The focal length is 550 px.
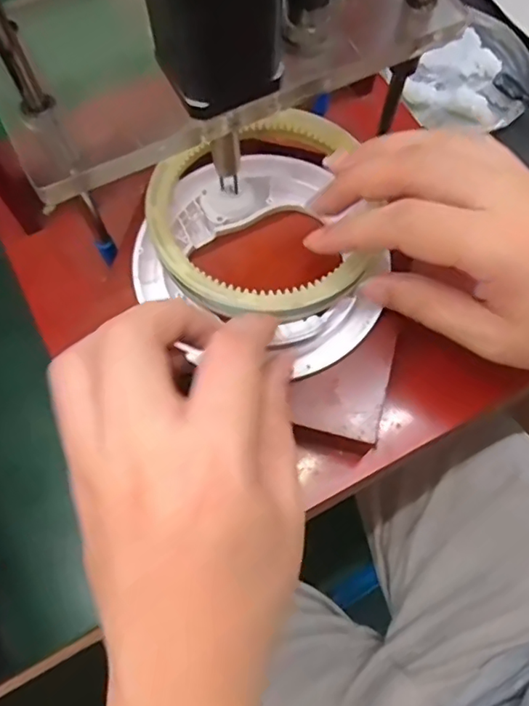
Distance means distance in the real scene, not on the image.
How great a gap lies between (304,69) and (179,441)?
168mm

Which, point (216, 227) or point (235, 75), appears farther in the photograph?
point (216, 227)

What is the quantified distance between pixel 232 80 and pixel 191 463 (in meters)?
0.141

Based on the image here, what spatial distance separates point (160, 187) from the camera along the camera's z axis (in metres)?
0.290

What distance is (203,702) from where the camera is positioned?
183 millimetres

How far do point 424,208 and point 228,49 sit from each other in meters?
0.098

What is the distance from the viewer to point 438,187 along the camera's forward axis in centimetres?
23.6

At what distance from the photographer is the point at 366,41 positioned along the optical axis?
240 mm

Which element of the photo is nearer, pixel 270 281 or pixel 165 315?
pixel 165 315

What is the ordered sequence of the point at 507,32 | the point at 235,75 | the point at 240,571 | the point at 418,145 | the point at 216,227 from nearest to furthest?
the point at 240,571 < the point at 235,75 < the point at 418,145 < the point at 216,227 < the point at 507,32

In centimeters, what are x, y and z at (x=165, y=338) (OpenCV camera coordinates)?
(-3.7, -0.5, 20.4)

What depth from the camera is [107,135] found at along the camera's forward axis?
213 mm

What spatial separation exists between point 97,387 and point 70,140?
0.099 meters

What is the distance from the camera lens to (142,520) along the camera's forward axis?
182 millimetres

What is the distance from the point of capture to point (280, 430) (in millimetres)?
227

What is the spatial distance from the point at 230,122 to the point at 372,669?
1.376 feet

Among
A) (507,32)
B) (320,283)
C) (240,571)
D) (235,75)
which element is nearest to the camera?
(240,571)

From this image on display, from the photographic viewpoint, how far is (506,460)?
1.703ft

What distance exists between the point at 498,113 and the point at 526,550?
14.28 inches

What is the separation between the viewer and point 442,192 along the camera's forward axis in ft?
0.771

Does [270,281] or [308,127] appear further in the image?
[308,127]

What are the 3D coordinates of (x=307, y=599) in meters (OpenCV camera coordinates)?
(0.042, 0.241, 0.538)

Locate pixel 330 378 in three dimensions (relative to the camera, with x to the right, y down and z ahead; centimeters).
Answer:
(3.3, 1.3, 27.6)
